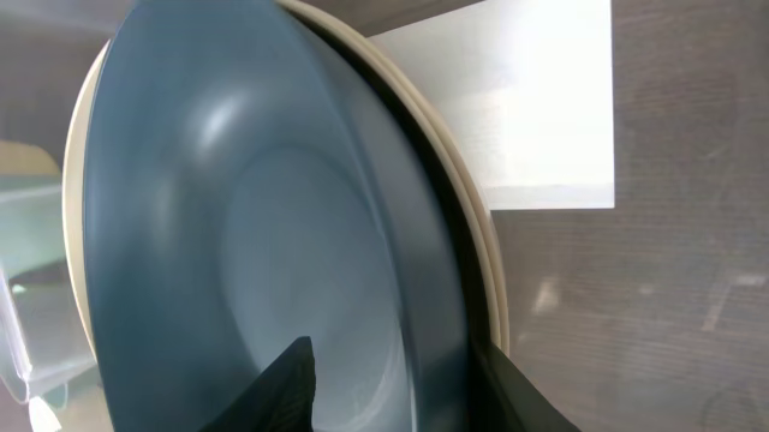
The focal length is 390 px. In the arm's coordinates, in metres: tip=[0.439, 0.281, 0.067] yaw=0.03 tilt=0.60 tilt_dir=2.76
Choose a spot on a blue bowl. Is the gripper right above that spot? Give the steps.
Blue bowl: pixel (268, 240)
Spot straight below the gripper: (477, 273)
Offset right in the picture: about -0.087 m
Offset up in the picture: about 0.007 m
Picture right, in the arm's axes = (cos(yaw), sin(yaw)) = (cos(0.03), sin(0.03)) = (1.000, 0.030)
Picture up, in the arm's axes = (-sin(yaw), cos(yaw)) = (-0.030, 1.000)
Move = offset right * picture right + offset up * picture up = -0.087 * (1.000, 0.030) + 0.007 * (-0.030, 1.000) = (-0.087, 0.004) m
Target = tip + move = (0.439, 0.281) + (-0.087, 0.004) = (0.352, 0.285) m
Length of the move = sqrt((-0.087)^2 + 0.004^2) = 0.087 m
Lined up (within 0.02 m)? 0.087 >= 0.02, so no
